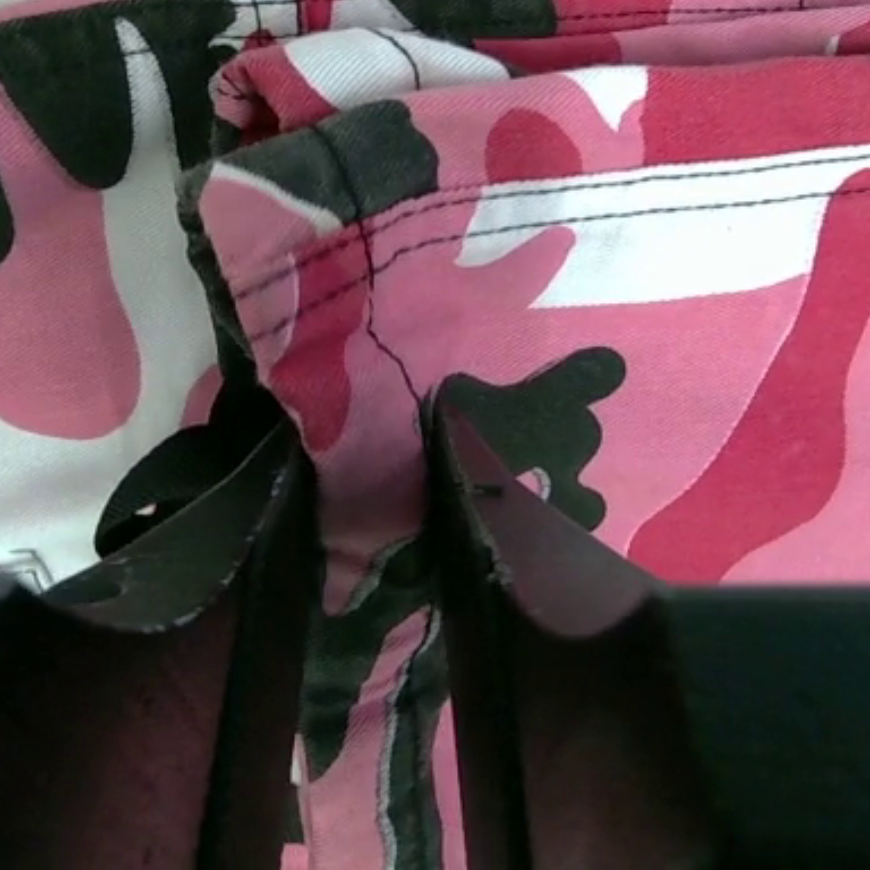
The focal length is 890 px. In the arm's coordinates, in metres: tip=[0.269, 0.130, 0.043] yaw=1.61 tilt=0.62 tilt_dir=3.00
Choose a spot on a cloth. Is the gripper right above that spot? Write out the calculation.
Cloth: at (739, 225)
Where the gripper would land: (371, 432)
Error right in the picture: about 0.065 m
Error up in the picture: about 0.033 m
Picture right, in the arm's axes = (cos(yaw), sin(yaw)) = (cos(1.61), sin(1.61)) = (-0.039, 0.999)
Picture up, in the arm's axes = (-sin(yaw), cos(yaw)) = (-0.999, -0.039)
Move = error right * picture right + error up * picture up = 0.065 * (-0.039, 0.999) + 0.033 * (-0.999, -0.039) = (-0.036, 0.064) m
Goal = tip + move = (0.269, 0.130) + (-0.036, 0.064) = (0.233, 0.194) m
Distance to move = sqrt((-0.036)^2 + 0.064^2) = 0.073 m
Lined up (within 0.02 m)? 0.073 >= 0.02, so no
